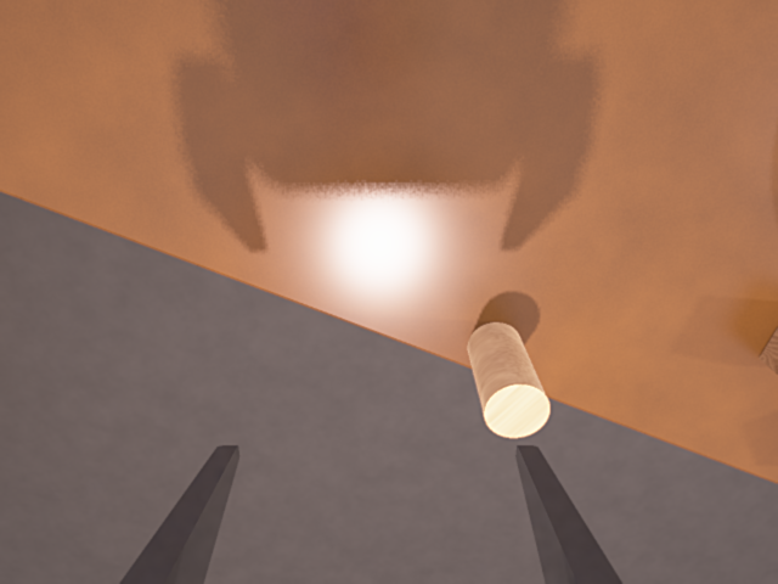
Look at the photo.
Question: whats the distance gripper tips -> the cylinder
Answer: 3 in.

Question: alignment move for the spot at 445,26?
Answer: Right by 1 in, then up by 5 in.

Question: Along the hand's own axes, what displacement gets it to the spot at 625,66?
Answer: Right by 4 in, then up by 4 in, then forward by 4 in.

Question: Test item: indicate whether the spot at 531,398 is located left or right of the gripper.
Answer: Right.

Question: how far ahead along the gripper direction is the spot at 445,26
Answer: 4 in.

